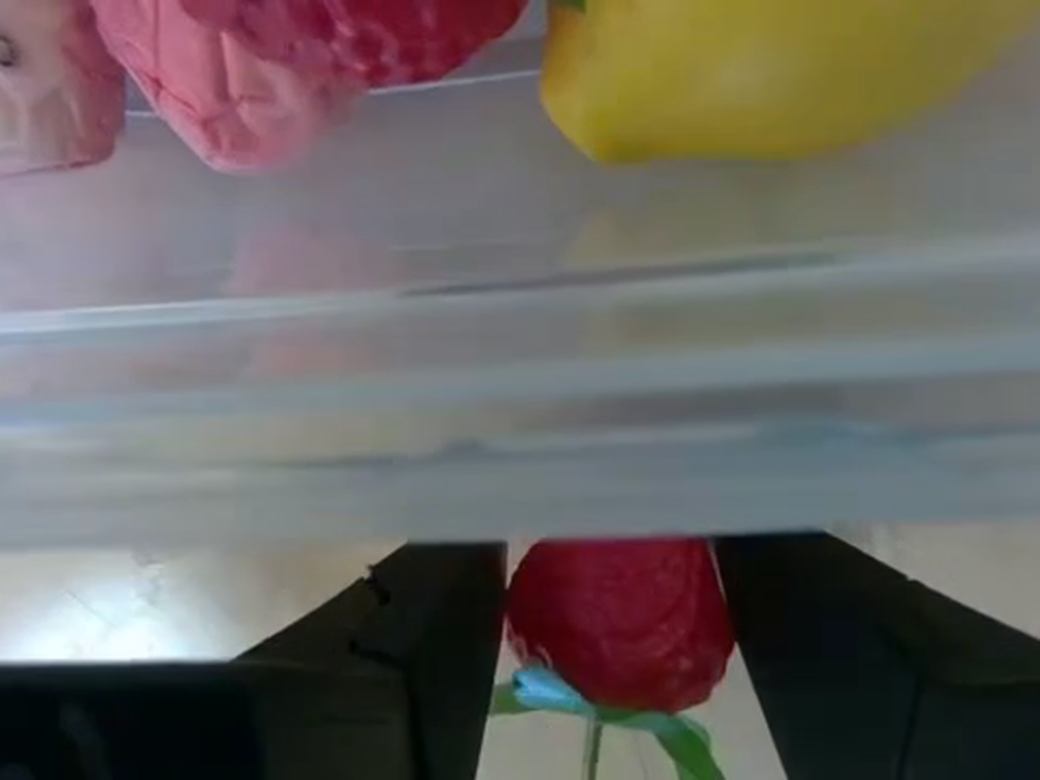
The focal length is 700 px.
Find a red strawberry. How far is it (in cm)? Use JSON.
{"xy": [616, 603], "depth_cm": 8.8}
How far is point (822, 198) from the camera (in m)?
0.097
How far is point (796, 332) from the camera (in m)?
0.103
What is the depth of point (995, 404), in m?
0.104
